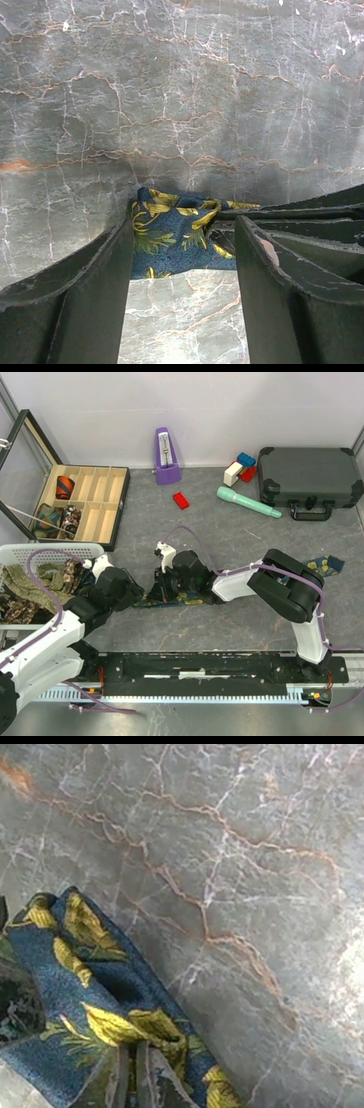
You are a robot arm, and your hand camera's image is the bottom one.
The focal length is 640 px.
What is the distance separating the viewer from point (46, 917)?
153 mm

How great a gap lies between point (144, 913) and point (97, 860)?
0.076 ft

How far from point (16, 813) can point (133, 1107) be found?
117mm

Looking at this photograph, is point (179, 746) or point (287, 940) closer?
point (287, 940)

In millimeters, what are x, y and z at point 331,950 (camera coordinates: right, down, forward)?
(32, 5, 138)

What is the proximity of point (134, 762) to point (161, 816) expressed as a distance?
0.02 meters

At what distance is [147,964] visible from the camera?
164mm

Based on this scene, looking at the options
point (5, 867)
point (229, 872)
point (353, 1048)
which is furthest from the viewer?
point (5, 867)

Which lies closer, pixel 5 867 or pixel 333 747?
pixel 333 747

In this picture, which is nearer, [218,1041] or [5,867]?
[218,1041]

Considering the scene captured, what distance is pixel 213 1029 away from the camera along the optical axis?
0.497ft

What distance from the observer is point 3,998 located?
113 millimetres

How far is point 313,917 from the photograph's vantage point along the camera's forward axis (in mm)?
142

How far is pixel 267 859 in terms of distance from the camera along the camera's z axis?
0.15 meters

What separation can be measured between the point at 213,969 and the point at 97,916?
0.106ft

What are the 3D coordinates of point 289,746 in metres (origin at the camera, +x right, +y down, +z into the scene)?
(0.024, -0.040, 0.150)

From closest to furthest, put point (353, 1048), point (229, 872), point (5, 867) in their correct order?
point (353, 1048), point (229, 872), point (5, 867)

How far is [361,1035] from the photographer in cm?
13.2

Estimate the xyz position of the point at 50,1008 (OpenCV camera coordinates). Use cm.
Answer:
(-3.2, 2.0, 15.0)

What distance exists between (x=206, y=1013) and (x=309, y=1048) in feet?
0.09

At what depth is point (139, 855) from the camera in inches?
6.70

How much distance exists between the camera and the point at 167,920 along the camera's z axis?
16.3cm
